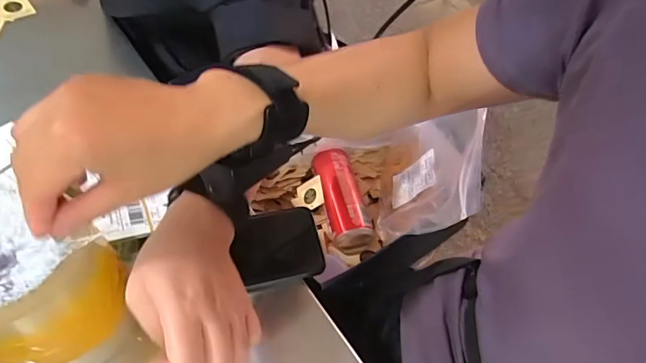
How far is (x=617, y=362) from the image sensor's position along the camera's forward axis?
216 millimetres

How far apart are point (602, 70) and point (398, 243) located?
27.5 cm

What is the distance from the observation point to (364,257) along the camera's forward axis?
568 mm

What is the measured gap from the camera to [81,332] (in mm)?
308

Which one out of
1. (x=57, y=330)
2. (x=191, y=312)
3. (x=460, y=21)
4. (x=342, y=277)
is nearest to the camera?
(x=191, y=312)

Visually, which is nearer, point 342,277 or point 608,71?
point 608,71

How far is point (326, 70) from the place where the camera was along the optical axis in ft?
1.041

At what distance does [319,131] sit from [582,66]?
17.9 centimetres

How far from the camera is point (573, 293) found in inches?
9.52

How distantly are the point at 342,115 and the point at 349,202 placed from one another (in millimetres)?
232

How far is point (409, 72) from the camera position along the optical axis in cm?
34.1

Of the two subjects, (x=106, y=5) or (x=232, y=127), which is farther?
(x=106, y=5)

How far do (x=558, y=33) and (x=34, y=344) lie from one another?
0.383m

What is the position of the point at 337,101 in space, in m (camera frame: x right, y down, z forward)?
(0.012, -0.060, 0.324)

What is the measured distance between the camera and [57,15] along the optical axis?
93.5cm

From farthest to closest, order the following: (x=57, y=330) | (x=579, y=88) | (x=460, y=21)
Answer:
(x=460, y=21) > (x=57, y=330) > (x=579, y=88)

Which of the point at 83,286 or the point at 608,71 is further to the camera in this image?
the point at 83,286

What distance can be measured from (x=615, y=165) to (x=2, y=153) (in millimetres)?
525

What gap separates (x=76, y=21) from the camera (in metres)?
0.959

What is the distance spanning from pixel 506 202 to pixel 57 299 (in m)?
1.264

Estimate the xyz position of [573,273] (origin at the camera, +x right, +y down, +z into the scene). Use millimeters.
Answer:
(147, 54, 240)

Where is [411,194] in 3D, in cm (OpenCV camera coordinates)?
(10.9, 1.6, 51.5)

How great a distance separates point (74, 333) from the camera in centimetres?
30.4
